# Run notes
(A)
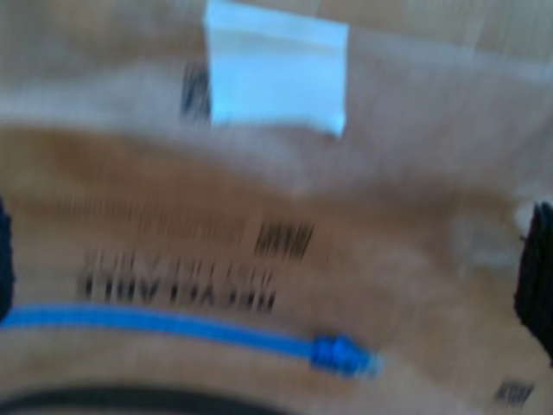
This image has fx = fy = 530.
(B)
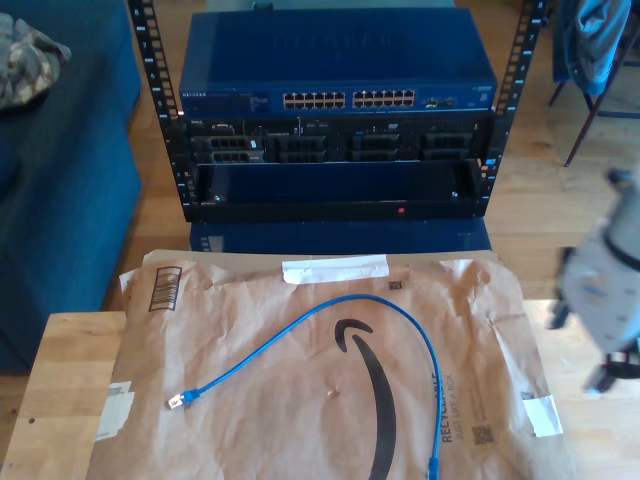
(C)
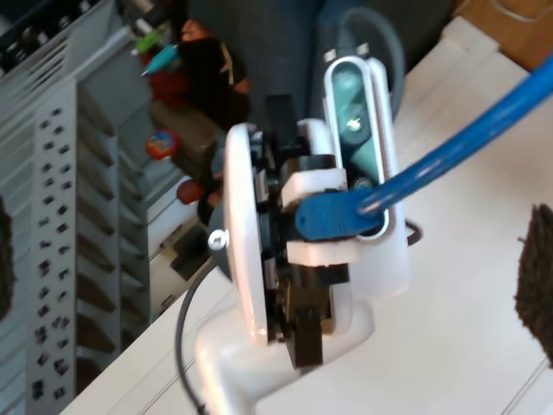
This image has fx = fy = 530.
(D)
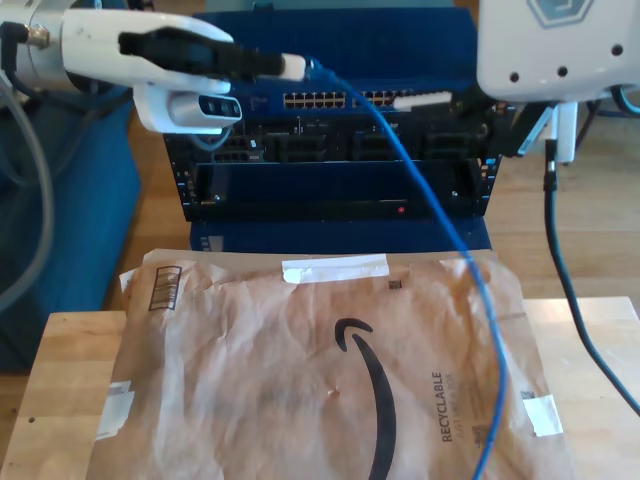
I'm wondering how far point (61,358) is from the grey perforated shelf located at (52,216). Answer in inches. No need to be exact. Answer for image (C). 36
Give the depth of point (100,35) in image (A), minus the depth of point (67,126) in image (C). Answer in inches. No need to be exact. -128
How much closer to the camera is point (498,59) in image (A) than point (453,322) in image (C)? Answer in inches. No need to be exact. 50
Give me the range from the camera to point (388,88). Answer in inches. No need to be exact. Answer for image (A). 11
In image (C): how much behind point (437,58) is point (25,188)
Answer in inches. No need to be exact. 55
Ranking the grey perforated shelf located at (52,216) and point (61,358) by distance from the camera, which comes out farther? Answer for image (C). grey perforated shelf located at (52,216)
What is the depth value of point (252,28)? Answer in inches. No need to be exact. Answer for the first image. 10
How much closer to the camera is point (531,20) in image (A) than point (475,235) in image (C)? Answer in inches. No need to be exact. 55
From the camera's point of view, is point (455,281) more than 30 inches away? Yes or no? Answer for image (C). yes
